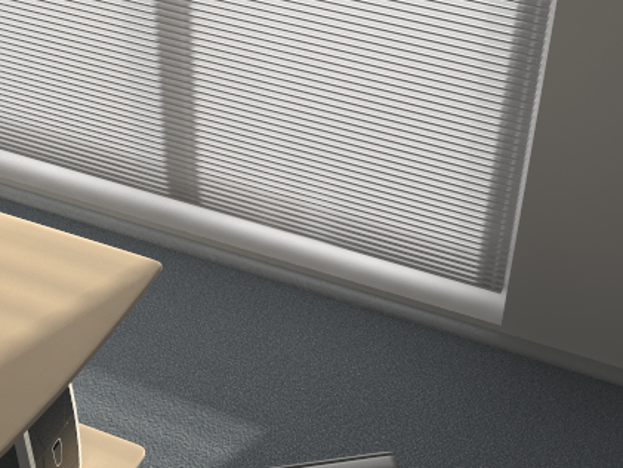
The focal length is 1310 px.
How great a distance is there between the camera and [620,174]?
2942 mm

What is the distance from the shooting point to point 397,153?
3.24 meters

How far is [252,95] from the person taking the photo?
10.9ft

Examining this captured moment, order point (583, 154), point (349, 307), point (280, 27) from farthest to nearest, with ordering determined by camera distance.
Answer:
point (349, 307), point (280, 27), point (583, 154)

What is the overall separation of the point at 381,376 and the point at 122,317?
1.05 meters

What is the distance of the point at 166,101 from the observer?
11.3ft

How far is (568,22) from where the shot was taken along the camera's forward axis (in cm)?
277

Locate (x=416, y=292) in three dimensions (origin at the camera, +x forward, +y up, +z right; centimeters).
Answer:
(344, -15, 27)

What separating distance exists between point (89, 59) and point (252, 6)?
553mm

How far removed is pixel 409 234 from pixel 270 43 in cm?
61

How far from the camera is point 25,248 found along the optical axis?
2529 mm

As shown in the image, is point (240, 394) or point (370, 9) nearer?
point (370, 9)

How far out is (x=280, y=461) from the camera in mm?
3072

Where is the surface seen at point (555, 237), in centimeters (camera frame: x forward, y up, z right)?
(312, -1, 57)

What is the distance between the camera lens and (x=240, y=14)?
3180 mm

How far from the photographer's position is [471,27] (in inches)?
116

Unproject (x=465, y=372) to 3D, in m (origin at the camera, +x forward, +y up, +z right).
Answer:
(3.30, -0.35, 0.38)

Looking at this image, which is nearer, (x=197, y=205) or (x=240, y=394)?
(x=240, y=394)

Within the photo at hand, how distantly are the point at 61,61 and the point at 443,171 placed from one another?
106 cm

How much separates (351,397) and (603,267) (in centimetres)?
67

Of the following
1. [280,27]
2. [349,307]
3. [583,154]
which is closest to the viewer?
[583,154]

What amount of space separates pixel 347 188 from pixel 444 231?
0.27m
